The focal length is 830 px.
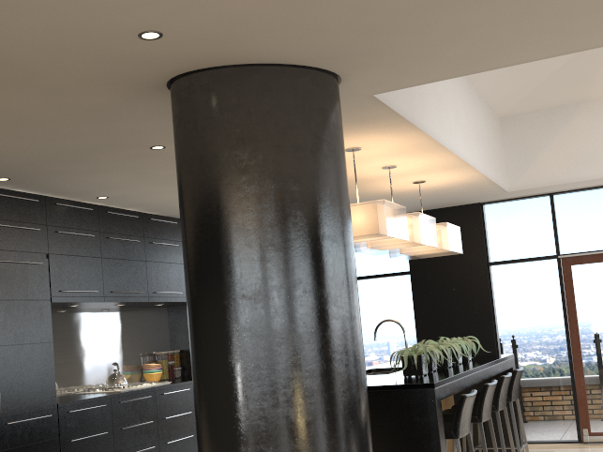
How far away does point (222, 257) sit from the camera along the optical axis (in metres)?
3.86

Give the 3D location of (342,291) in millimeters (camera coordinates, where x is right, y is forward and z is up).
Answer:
(199, 4034, -318)

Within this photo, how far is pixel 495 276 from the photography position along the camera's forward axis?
9.59 meters

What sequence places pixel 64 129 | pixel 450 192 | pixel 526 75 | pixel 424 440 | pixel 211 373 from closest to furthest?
1. pixel 211 373
2. pixel 64 129
3. pixel 424 440
4. pixel 526 75
5. pixel 450 192

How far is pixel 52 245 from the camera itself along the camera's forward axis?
21.9 ft

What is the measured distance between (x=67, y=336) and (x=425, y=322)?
4.18 meters

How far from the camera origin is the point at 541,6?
3.62 metres

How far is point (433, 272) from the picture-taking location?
9.76 m

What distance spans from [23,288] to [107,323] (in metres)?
2.14

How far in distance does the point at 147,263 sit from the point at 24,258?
1.75 m

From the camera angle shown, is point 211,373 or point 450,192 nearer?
point 211,373

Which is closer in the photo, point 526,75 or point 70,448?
point 70,448

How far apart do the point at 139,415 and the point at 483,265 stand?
14.1ft

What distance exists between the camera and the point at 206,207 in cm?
390

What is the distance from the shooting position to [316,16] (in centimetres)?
346

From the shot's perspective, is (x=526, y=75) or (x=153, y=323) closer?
(x=526, y=75)

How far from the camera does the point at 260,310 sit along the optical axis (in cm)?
382

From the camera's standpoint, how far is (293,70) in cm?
405

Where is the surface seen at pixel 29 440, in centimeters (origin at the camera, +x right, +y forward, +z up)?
(-207, 611, -163)

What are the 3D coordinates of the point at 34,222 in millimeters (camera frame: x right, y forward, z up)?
(-2140, 6512, 28)

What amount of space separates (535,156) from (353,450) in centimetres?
577

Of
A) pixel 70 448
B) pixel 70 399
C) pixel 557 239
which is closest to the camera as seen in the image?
pixel 70 448

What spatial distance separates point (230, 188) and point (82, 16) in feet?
3.51
